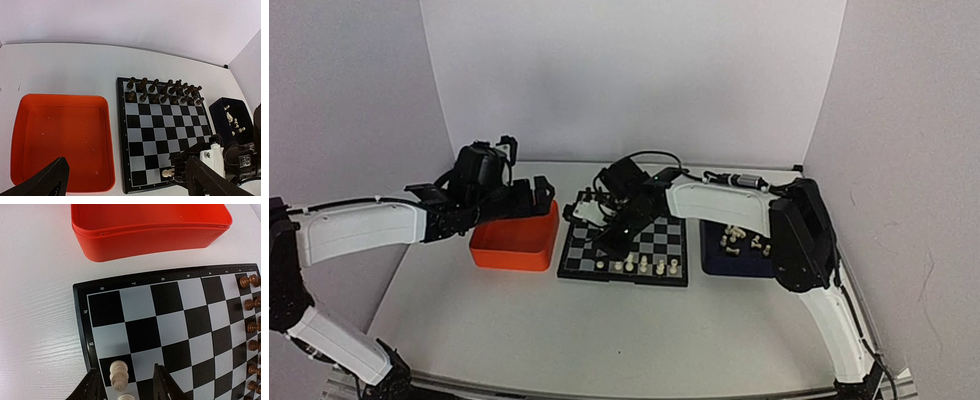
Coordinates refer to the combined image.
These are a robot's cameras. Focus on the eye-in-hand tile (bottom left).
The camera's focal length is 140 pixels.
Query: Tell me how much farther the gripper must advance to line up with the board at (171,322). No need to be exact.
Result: 5 cm forward.
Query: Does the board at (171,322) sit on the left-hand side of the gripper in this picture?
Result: No
